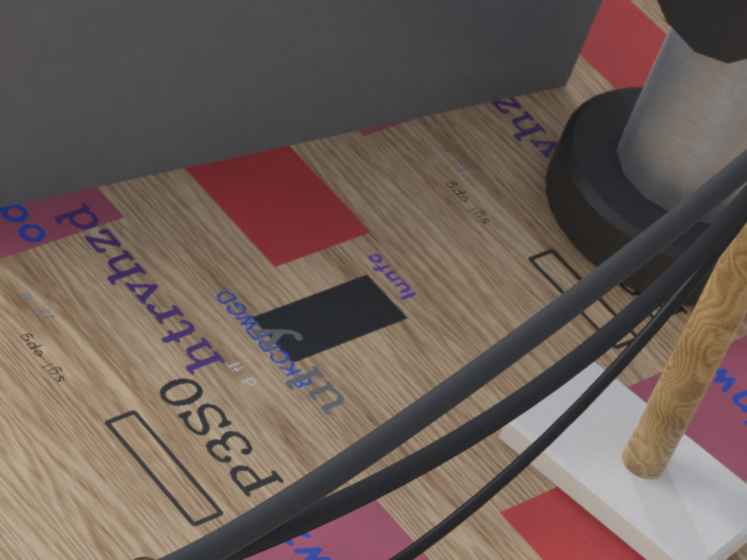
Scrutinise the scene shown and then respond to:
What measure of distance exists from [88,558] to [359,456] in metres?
0.249

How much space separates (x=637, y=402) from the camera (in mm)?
1506

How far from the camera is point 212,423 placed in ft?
4.720

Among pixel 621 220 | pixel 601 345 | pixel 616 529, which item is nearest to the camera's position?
pixel 601 345

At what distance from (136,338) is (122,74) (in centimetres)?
12.2

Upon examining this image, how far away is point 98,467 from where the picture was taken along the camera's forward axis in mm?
1400

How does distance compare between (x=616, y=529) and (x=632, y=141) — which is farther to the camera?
(x=632, y=141)

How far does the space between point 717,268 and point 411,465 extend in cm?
24.5

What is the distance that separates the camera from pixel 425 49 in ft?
5.236

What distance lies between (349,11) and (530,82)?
16.2 centimetres

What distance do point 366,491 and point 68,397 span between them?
281 mm

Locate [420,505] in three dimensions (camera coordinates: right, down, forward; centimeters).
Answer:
(2.1, 10.1, 143.9)

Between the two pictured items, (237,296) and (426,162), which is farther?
(426,162)

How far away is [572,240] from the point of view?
1592 millimetres

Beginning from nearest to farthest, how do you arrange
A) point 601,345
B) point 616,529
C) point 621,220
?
point 601,345, point 616,529, point 621,220

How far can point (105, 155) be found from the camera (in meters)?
1.515

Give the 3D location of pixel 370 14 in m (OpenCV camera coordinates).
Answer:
(-0.002, -0.127, 1.550)

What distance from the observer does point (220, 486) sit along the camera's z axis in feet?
4.633

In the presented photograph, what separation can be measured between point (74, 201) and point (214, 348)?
0.106 m

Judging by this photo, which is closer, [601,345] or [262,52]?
[601,345]

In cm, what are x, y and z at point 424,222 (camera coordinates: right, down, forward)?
(2.5, -2.8, 157.8)

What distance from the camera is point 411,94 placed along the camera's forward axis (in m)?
1.617

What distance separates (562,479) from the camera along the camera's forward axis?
1466 mm
